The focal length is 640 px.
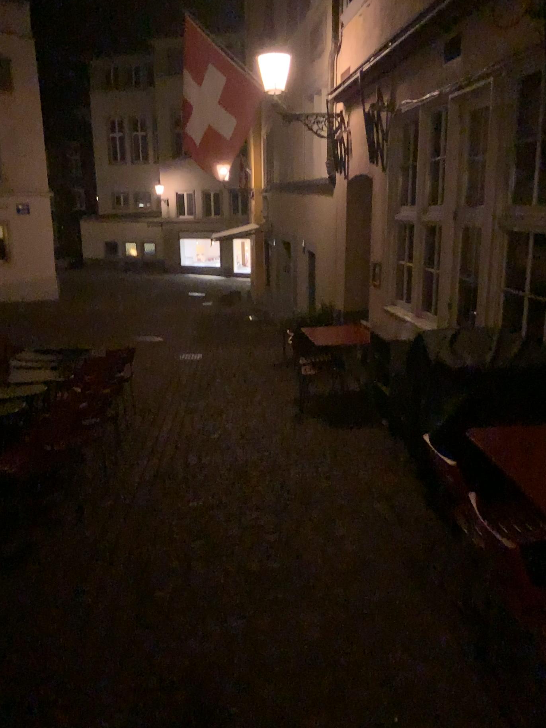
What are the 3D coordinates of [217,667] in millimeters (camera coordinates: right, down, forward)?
(-214, 1163, 2444)

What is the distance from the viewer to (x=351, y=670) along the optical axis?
240 centimetres

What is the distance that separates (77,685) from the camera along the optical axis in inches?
93.4

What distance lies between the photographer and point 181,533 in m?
3.66

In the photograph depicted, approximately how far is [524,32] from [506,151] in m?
0.79

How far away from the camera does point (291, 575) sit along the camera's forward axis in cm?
312

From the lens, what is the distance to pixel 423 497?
4052 mm

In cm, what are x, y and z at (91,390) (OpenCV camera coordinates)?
(-130, 19, 455)

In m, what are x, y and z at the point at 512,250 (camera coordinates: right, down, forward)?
(1.75, -0.84, 4.63)

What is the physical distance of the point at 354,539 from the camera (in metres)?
3.50

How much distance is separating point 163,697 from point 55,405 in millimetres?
1913

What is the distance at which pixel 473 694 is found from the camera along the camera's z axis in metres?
2.24

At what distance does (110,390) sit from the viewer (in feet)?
15.1

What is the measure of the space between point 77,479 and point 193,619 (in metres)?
1.98

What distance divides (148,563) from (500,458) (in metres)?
1.86

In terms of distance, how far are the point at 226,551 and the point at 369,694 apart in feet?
4.25

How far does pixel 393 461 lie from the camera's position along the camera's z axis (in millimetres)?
4793

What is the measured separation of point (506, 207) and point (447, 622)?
313 cm
